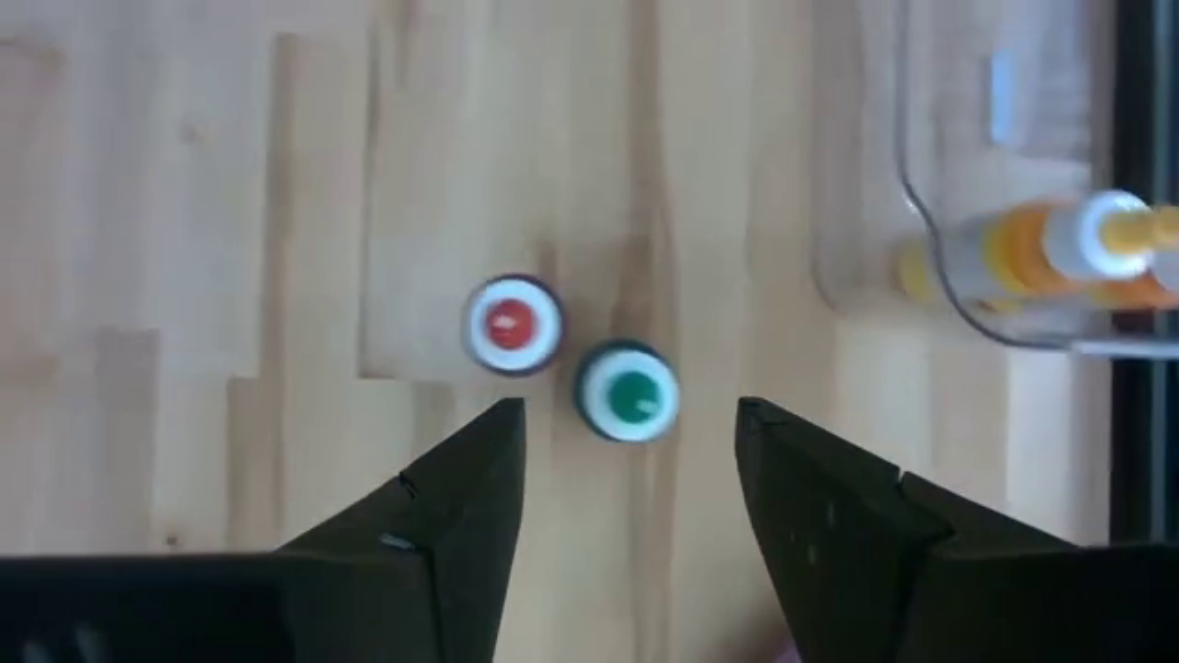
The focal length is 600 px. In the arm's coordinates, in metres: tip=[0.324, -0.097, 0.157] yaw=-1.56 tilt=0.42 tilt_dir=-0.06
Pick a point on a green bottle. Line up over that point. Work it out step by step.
Green bottle: pixel (629, 395)
Where the gripper would land: (615, 408)
Gap right in the picture ≈ 0.005 m
Gap up in the picture ≈ 0.004 m
Picture right, in the arm's axes = (cos(yaw), sin(yaw)) = (cos(-1.56), sin(-1.56)) = (0.011, -1.000)
Picture up, in the arm's axes = (-sin(yaw), cos(yaw)) = (1.000, 0.011)
Move = gap right · picture right + gap up · picture up = 0.005 · (0.011, -1.000) + 0.004 · (1.000, 0.011) = (0.004, -0.005) m
Target = tip + move = (0.324, -0.097) + (0.004, -0.005) = (0.328, -0.102) m
Length of the move = √(0.004² + (-0.005)²) = 0.006 m
Already lined up (within 0.02 m)? 0.006 < 0.02, so yes
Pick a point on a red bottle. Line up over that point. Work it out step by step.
Red bottle: pixel (511, 326)
Where the gripper would land: (615, 408)
Gap right in the picture ≈ -0.030 m
Gap up in the picture ≈ 0.023 m
Picture right, in the arm's axes = (cos(yaw), sin(yaw)) = (cos(-1.56), sin(-1.56)) = (0.011, -1.000)
Picture up, in the arm's axes = (-sin(yaw), cos(yaw)) = (1.000, 0.011)
Move = gap right · picture right + gap up · picture up = -0.030 · (0.011, -1.000) + 0.023 · (1.000, 0.011) = (0.023, 0.030) m
Target = tip + move = (0.324, -0.097) + (0.023, 0.030) = (0.347, -0.067) m
Length of the move = √(0.023² + 0.030²) = 0.038 m
Already lined up (within 0.02 m)? 0.038 ≥ 0.02, so no
